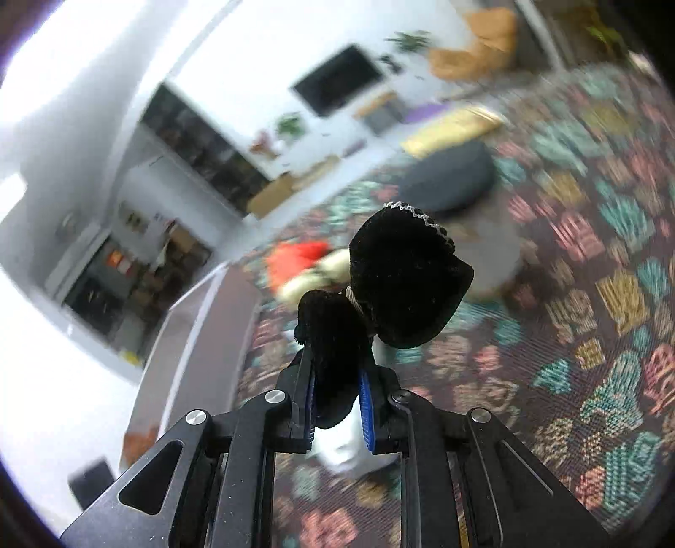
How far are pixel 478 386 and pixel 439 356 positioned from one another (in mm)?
50

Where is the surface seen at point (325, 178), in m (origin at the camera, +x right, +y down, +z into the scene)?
(-0.087, -1.030, 2.549)

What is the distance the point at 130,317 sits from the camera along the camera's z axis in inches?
137.25

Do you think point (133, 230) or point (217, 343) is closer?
point (217, 343)

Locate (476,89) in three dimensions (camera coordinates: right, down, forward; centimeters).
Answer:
(128.8, -170.8, 161.3)

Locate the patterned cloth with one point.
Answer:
[591, 295]

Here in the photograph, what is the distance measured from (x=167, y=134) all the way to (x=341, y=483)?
14.063 ft

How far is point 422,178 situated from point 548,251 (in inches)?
5.93

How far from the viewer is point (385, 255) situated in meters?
0.114

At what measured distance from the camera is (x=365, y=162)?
2.194 meters

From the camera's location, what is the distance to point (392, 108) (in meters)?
2.297

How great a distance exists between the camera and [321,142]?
2.784 meters

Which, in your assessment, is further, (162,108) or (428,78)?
(162,108)

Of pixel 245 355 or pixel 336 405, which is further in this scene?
pixel 245 355

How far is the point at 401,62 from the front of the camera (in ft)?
6.614

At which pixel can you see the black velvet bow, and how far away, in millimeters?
[392,290], 113 millimeters

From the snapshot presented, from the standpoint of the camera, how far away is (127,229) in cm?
358.8

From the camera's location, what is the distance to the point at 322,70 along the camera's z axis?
2203 mm

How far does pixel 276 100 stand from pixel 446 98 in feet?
6.362
